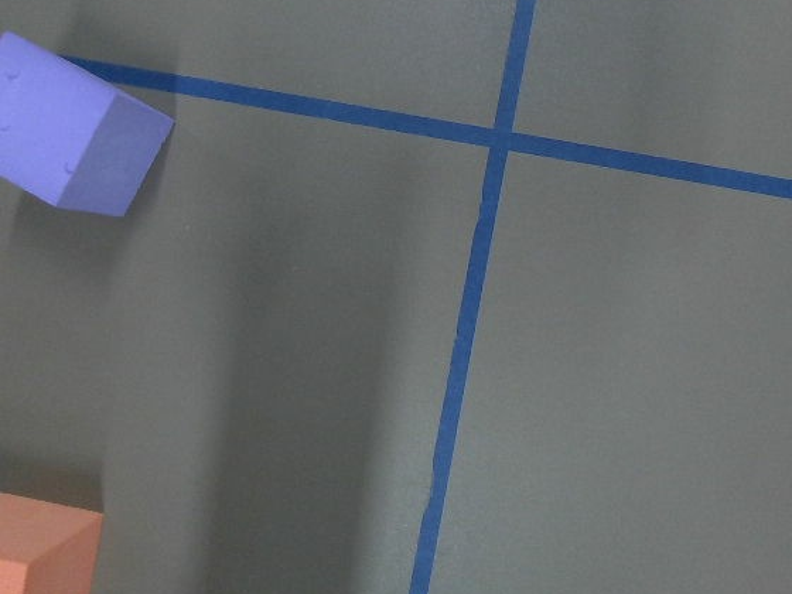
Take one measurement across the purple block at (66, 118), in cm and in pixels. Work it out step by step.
Physical size ≈ 6.1 cm
Endpoints: (26, 190), (91, 74)
Apparent size = √((91 - 26)² + (190 - 74)²) = 133 px
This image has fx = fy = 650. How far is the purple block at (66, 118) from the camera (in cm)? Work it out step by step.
Distance from the camera = focal length · physical size / apparent size = 650 · 6.1 / 133 = 29.8 cm
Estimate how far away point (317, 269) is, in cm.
35.8
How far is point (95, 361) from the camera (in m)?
0.359
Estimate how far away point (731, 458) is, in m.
0.354
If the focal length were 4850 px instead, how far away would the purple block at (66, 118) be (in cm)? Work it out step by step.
Distance from the camera = focal length · physical size / apparent size = 4850 · 6.1 / 133 = 222.4 cm
